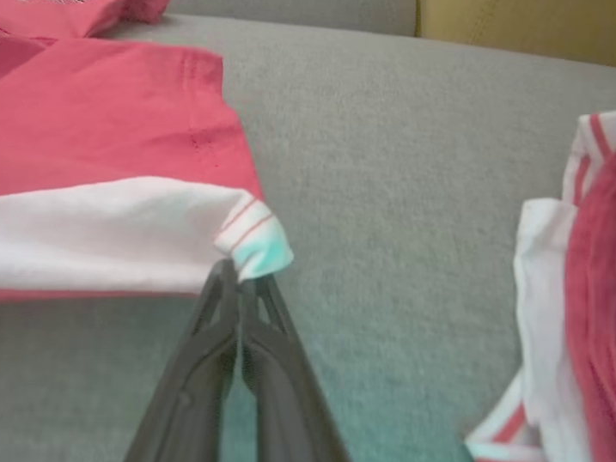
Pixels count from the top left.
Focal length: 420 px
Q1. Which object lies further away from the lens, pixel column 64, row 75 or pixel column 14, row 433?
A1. pixel column 64, row 75

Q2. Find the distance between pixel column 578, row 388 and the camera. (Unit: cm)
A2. 12.3

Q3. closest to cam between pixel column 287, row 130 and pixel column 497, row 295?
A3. pixel column 497, row 295

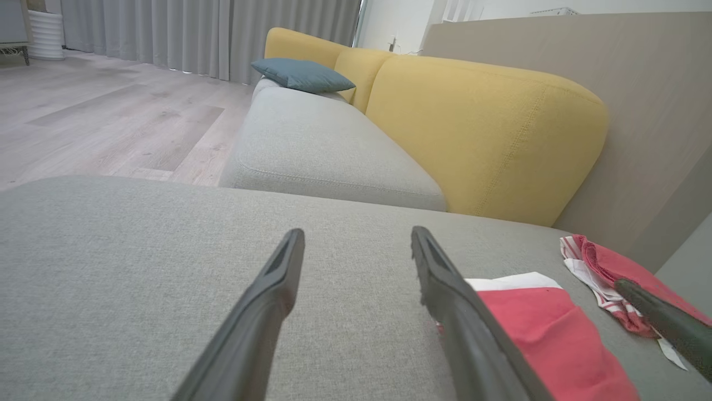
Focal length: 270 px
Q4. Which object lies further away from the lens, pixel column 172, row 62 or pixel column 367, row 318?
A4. pixel column 172, row 62

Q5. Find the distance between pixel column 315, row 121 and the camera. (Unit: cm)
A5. 89.6

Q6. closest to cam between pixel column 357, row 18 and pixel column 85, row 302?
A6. pixel column 85, row 302

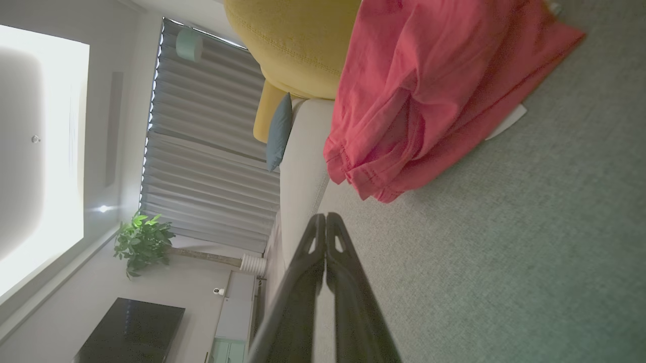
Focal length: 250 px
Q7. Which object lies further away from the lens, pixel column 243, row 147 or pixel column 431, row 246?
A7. pixel column 243, row 147

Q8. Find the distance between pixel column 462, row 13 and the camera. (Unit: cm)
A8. 12.7

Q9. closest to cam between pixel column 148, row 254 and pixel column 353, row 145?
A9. pixel column 353, row 145

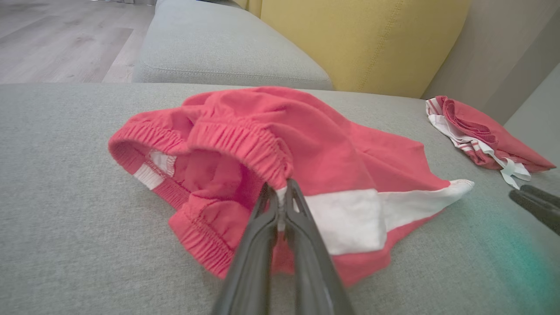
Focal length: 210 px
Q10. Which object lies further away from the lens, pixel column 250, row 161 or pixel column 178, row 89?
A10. pixel column 178, row 89

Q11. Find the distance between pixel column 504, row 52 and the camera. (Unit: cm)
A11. 55.0

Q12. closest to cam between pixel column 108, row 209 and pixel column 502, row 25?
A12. pixel column 108, row 209

